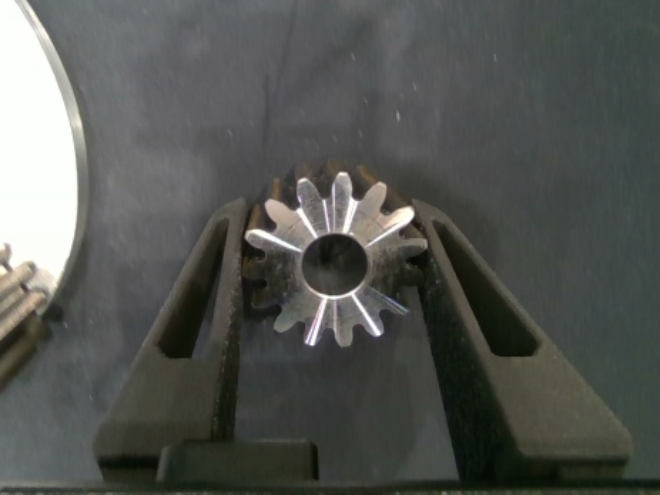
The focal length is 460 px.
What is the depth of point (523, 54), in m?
0.113
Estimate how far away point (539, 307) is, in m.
0.136
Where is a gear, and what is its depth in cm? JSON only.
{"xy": [341, 276], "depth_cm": 10.6}
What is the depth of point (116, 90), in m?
0.115
